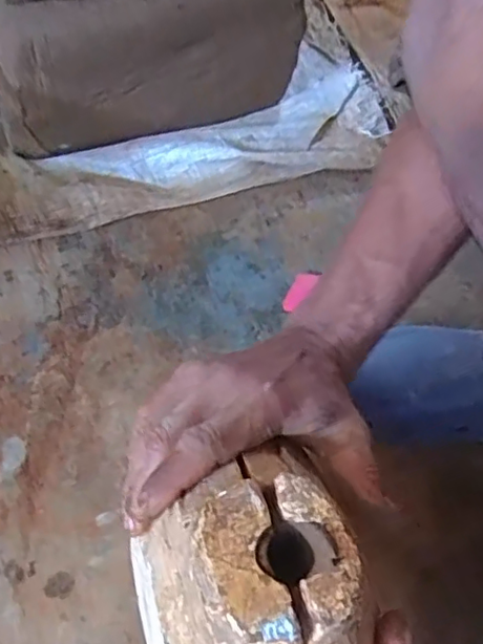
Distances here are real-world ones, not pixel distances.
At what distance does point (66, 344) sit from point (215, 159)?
0.28m

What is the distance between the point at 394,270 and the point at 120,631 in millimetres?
331

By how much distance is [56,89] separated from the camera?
0.66m

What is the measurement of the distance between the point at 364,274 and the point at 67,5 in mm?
416

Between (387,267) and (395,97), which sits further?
(395,97)

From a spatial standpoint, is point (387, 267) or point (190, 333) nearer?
point (387, 267)

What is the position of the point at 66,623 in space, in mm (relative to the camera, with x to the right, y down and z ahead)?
(-138, 238, 445)

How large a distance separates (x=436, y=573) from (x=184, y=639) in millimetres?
310

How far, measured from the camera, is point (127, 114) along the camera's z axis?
0.72 m

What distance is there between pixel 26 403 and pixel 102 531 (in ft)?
0.48

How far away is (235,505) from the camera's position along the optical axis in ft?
0.80

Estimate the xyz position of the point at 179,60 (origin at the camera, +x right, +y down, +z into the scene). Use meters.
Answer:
(-0.071, -0.268, 0.698)

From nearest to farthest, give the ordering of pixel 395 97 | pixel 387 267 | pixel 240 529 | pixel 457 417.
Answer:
pixel 240 529 < pixel 387 267 < pixel 457 417 < pixel 395 97

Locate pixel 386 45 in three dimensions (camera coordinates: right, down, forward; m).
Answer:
(0.181, -0.347, 0.889)

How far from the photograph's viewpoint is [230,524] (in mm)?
240

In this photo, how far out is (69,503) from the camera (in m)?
0.50

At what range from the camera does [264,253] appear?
2.239 ft

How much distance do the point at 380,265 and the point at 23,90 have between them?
1.464 ft

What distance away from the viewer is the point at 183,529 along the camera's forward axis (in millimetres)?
272

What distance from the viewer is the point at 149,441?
0.32m

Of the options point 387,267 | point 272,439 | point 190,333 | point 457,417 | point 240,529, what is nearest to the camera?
point 240,529

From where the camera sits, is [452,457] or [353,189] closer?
[452,457]

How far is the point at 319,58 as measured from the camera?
0.87 meters
